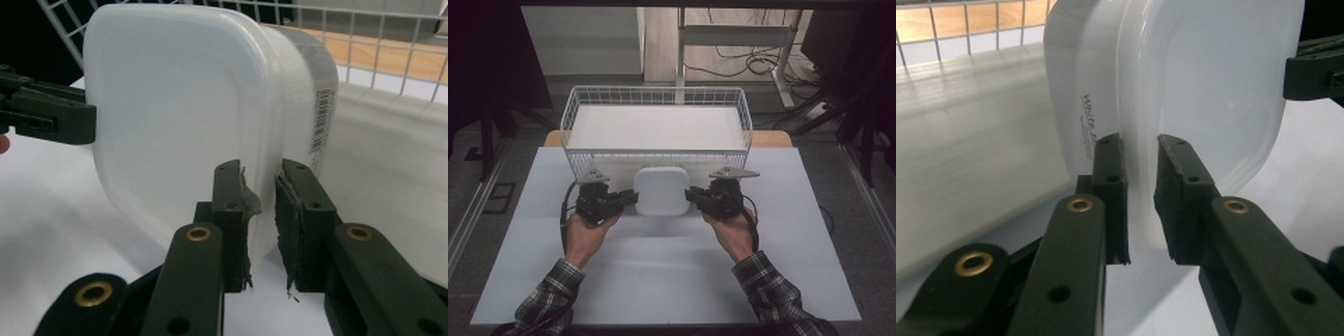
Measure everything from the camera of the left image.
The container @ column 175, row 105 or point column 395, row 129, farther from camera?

point column 395, row 129

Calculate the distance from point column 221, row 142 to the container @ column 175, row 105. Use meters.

0.036 m

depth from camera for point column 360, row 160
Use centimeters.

23.1 cm

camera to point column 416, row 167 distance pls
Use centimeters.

21.6 cm

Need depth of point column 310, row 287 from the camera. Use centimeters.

8.0 cm

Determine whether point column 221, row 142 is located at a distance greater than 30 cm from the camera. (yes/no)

no

